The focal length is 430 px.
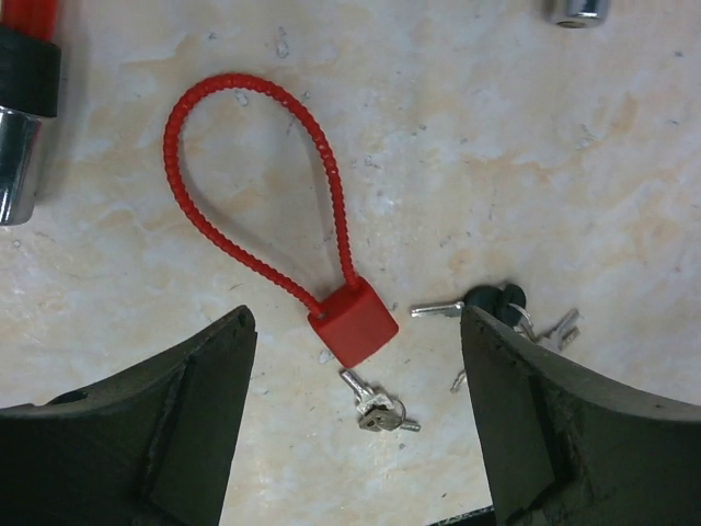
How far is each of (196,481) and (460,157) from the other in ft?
0.55

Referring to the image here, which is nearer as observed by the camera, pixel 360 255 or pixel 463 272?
pixel 360 255

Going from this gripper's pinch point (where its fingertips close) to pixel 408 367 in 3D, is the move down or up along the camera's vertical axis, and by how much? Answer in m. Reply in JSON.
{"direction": "down", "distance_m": 0.039}

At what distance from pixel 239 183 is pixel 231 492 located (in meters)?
0.18

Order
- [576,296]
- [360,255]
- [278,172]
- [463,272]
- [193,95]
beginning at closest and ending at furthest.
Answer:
[193,95]
[278,172]
[360,255]
[463,272]
[576,296]

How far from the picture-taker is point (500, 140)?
0.20 meters

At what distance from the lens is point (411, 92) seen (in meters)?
0.18

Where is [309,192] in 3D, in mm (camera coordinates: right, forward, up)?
(-20, 187, 31)

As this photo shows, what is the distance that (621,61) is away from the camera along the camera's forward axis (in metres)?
0.20

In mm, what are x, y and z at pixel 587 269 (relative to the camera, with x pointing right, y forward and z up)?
(137, 251, -3)

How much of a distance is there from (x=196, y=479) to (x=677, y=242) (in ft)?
0.97

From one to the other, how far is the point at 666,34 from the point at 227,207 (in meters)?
0.22

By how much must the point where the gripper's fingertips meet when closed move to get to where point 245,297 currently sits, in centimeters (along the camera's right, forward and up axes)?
(-5.2, 4.9, 0.4)

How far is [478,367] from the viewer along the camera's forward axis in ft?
0.41

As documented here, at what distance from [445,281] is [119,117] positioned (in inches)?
6.43

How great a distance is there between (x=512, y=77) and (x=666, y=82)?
0.300ft

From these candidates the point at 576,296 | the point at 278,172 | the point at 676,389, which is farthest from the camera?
the point at 676,389

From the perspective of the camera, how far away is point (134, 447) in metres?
0.07

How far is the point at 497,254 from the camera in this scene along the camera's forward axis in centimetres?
22.9

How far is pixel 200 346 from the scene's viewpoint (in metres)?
0.10

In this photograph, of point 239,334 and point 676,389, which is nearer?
point 239,334

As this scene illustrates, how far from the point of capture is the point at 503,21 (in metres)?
0.18

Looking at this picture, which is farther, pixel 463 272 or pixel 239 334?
pixel 463 272

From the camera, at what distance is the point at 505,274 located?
0.23m

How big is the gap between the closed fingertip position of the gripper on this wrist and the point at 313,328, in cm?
5.2

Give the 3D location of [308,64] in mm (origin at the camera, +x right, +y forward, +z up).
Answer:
(-19, 167, 78)

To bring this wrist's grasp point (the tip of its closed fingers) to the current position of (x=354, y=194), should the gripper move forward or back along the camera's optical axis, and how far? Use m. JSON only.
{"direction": "forward", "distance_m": 0.044}
